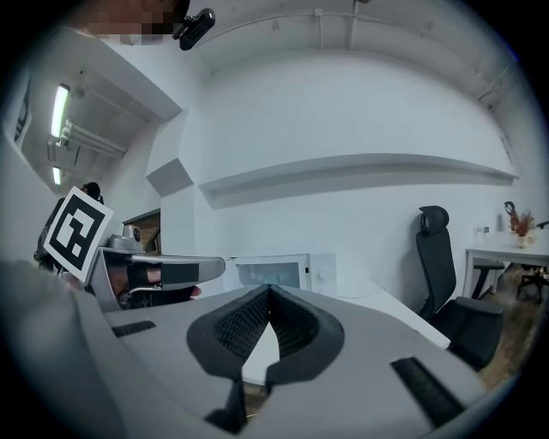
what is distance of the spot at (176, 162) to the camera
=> approx. 64.9 cm
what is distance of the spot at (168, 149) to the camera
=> approx. 66.7 cm
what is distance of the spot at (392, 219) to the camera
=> approx. 63.9 cm
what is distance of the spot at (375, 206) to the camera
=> approx. 67.5 cm
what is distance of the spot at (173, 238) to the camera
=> approx. 76.1 cm
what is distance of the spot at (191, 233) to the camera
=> approx. 72.2 cm
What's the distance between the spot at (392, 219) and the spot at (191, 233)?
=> approx. 125.1 cm
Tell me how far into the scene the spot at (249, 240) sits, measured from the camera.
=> approx. 83.4 cm
